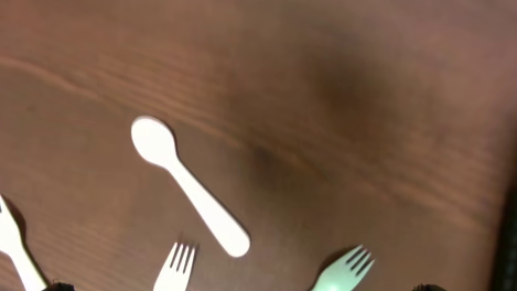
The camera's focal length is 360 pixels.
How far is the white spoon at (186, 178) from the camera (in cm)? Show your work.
Actual size ≈ 16.1 cm
Edge pixels: (134, 119), (248, 248)
Size in pixels = √((248 - 134)² + (248 - 119)²) = 172 px
Depth = focal length · actual size / size in pixels = 360 · 16.1 / 172 = 33.7 cm
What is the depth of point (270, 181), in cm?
32.4
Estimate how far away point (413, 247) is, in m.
0.305
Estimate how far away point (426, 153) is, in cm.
32.4
